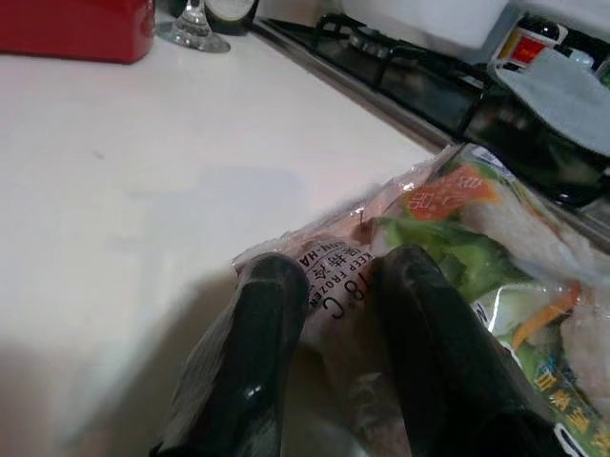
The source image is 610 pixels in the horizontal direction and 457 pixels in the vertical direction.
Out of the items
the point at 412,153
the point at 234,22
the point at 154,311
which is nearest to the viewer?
the point at 154,311

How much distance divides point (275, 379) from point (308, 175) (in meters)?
0.154

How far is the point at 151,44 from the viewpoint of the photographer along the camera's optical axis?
0.867 feet

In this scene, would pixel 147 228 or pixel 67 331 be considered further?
pixel 147 228

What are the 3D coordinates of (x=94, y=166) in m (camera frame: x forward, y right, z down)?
(0.164, -0.090, -0.026)

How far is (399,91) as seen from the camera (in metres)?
0.334

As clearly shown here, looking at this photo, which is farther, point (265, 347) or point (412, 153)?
point (412, 153)

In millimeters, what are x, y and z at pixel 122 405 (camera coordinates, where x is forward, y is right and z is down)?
(94, -45, 44)

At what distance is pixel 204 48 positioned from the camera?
12.38 inches

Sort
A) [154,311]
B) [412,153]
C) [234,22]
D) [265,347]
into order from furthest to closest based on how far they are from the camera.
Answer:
[234,22] > [412,153] > [154,311] > [265,347]

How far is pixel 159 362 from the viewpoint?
0.104 m

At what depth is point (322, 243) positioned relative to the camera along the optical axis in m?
0.115

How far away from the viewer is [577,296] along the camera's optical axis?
0.363ft

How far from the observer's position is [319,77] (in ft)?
1.138

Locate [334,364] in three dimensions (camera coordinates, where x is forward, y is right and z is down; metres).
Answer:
(0.094, 0.007, 0.033)

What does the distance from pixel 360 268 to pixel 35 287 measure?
93 millimetres

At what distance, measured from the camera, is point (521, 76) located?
32.2 centimetres

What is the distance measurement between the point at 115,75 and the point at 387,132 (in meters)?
0.185

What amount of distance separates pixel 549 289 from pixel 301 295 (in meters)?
0.074

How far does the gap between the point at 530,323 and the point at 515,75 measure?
11.20 inches

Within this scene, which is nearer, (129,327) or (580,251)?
(129,327)

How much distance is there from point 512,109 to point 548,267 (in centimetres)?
27.9

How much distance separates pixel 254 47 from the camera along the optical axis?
0.365 m
